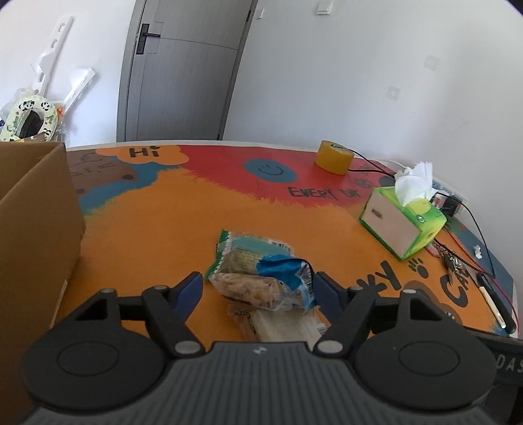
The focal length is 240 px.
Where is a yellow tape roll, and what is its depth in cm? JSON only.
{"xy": [333, 157], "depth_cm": 47.3}
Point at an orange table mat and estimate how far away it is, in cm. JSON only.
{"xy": [147, 229], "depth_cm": 22.1}
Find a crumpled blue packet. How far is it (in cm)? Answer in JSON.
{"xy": [281, 268], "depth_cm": 16.3}
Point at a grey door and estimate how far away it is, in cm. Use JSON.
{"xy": [183, 65], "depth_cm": 140.8}
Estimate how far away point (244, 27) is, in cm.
139.8
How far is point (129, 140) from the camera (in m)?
1.54
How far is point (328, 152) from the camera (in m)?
0.48
